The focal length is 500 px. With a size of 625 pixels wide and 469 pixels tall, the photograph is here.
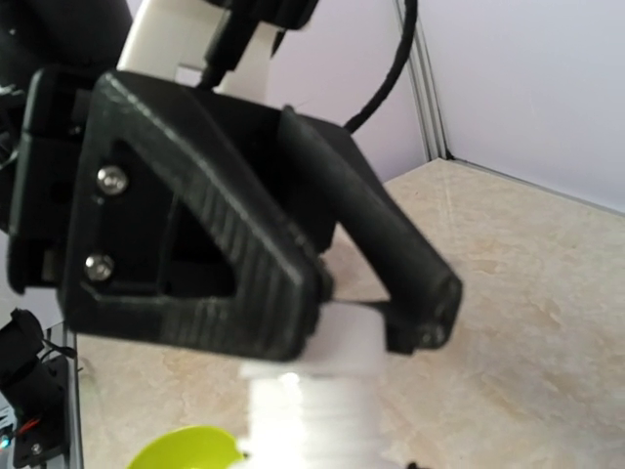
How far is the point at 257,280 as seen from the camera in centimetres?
7.5

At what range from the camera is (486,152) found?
2.798 feet

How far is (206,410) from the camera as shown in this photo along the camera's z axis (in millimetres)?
503

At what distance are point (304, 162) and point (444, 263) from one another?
0.176 ft

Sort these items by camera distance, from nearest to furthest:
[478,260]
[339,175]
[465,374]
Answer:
[339,175] < [465,374] < [478,260]

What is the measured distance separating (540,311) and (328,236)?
423mm

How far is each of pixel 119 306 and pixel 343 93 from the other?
813mm

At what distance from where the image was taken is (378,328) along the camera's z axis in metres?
0.091

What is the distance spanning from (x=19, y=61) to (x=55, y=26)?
21 millimetres

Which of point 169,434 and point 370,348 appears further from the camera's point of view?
point 169,434

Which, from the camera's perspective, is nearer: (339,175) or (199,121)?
(199,121)

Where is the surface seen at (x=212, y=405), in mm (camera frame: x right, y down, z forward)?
(-101, 180, 508)

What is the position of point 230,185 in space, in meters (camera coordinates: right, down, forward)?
(-0.013, -0.008, 0.082)

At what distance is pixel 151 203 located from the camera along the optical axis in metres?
0.111

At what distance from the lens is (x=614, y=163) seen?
0.606 m

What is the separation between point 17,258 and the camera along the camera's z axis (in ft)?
0.402

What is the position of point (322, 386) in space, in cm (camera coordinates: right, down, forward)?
(0.3, 2.6, 8.3)

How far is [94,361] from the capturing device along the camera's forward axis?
2.111ft

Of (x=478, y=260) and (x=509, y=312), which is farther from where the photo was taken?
(x=478, y=260)

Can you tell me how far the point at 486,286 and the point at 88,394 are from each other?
1.645ft

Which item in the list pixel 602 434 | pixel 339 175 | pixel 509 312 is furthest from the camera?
pixel 509 312

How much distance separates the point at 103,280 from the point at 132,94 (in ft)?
0.138

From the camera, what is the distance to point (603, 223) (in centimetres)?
58.7
